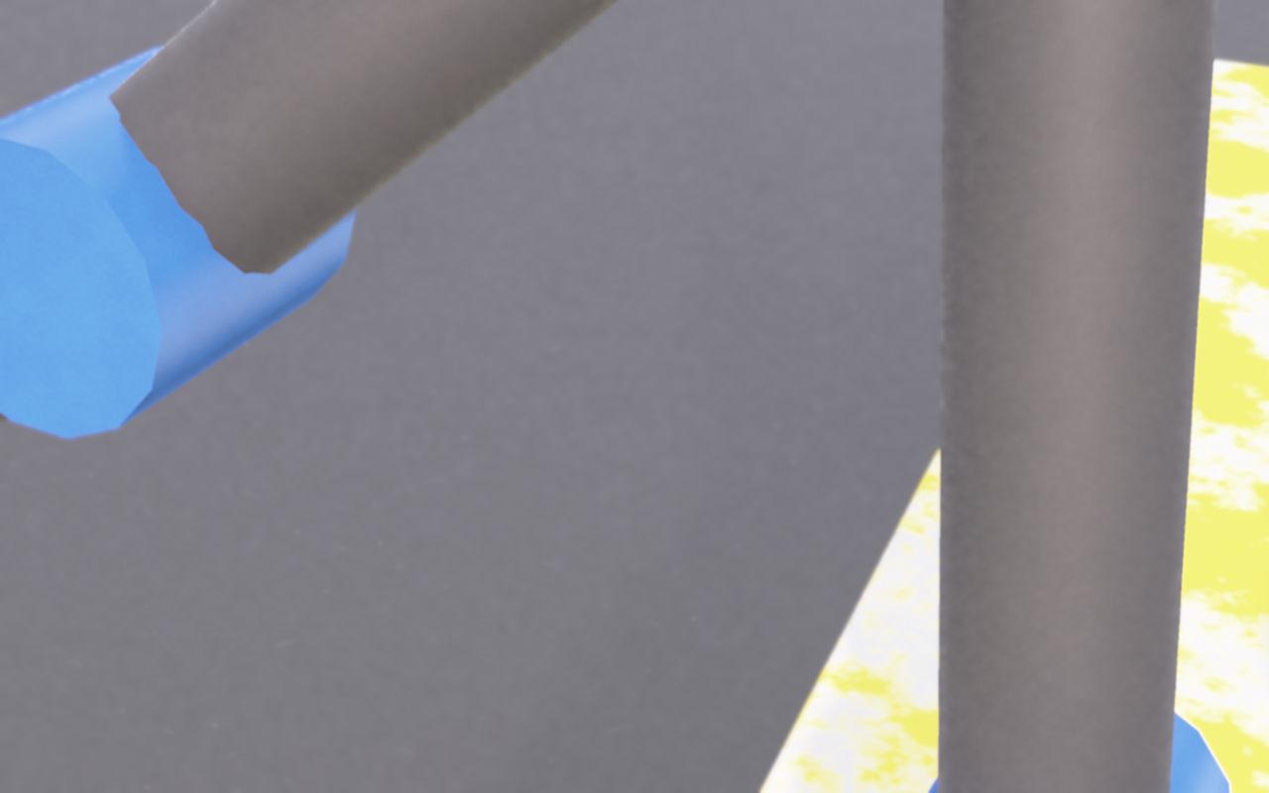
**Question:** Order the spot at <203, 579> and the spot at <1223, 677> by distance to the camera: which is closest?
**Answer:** I'd say the spot at <1223, 677>.

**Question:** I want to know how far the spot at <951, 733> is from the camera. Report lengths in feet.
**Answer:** Close to 1.8 feet.

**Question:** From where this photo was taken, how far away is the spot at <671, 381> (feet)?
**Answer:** About 9.4 feet.

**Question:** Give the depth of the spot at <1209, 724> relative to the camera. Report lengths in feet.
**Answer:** 2.6 feet, roughly.

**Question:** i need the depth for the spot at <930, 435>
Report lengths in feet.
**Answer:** 9.1 feet from the camera.

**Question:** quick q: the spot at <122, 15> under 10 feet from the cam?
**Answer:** No

